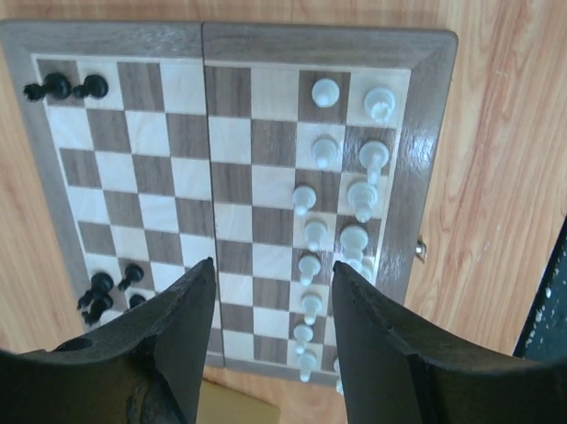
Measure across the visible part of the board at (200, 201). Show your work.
Actual span ≈ 28.2 cm
Edge pixels: (46, 195), (421, 210)
Apparent span = √((421 − 46)² + (210 − 195)²) = 375 px
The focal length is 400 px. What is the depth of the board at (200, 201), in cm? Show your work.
Depth = focal length × actual span ÷ apparent span = 400 × 28.2 ÷ 375 = 30.1 cm
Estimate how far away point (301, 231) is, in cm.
28.3
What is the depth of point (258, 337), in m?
0.340
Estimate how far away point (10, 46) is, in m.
0.261
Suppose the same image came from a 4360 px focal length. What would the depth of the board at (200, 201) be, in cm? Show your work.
Depth = focal length × actual span ÷ apparent span = 4360 × 28.2 ÷ 375 = 327.9 cm
